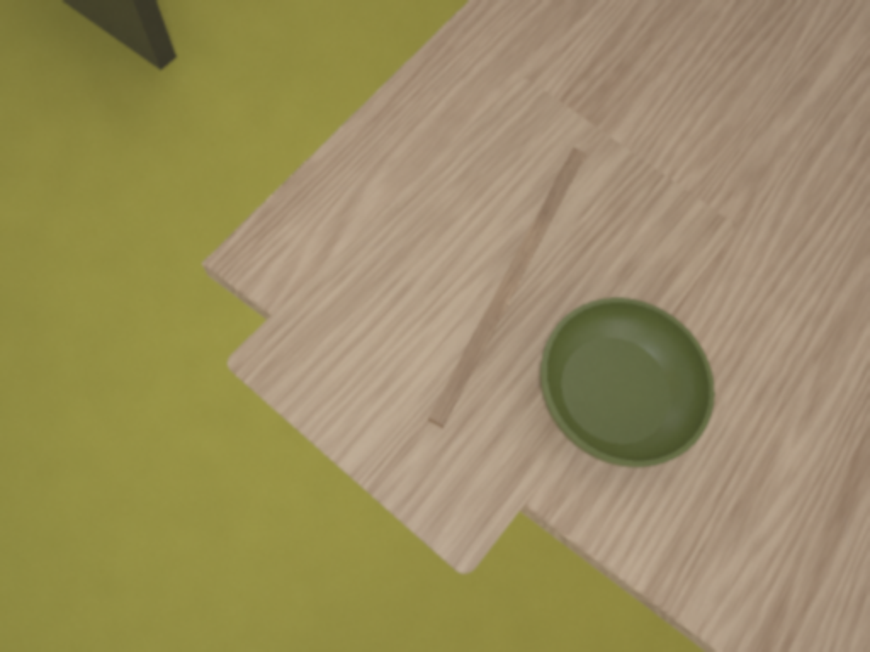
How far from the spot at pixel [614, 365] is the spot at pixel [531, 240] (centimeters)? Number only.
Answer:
13.1
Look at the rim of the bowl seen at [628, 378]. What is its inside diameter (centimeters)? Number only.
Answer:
13.0
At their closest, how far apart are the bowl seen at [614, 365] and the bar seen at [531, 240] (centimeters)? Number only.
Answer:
4.5
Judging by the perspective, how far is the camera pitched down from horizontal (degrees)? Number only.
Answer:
68
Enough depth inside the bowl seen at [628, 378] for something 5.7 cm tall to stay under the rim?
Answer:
no
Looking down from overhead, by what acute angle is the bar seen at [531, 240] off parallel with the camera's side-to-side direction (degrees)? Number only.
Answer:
63
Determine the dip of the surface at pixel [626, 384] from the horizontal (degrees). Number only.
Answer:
0
